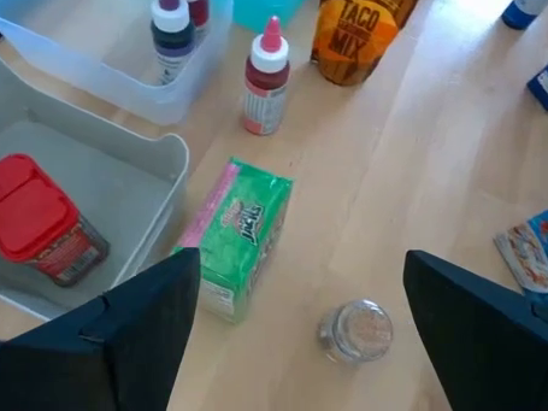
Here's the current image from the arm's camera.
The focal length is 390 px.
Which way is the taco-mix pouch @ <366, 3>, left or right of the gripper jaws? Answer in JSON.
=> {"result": "right"}
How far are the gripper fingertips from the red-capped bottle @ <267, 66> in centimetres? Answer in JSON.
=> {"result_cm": 21.4}
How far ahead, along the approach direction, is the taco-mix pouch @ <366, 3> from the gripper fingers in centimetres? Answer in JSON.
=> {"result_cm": 26.2}
